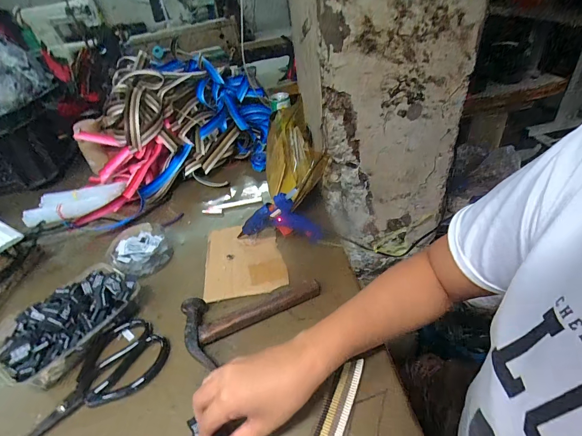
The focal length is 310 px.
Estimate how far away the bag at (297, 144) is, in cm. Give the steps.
Edge pixels: (299, 95), (296, 206)
True size ≈ 22.5 cm
Apparent size = √((299 − 296)² + (206 − 95)²) = 111 px
Distance from the camera = focal length × true size ÷ apparent size = 310 × 22.5 ÷ 111 = 62.8 cm
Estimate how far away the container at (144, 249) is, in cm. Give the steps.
Edge pixels: (112, 265), (165, 232)
True size ≈ 10.8 cm
Apparent size = √((165 − 112)² + (265 − 232)²) = 62 px
Distance from the camera = focal length × true size ÷ apparent size = 310 × 10.8 ÷ 62 = 54.0 cm
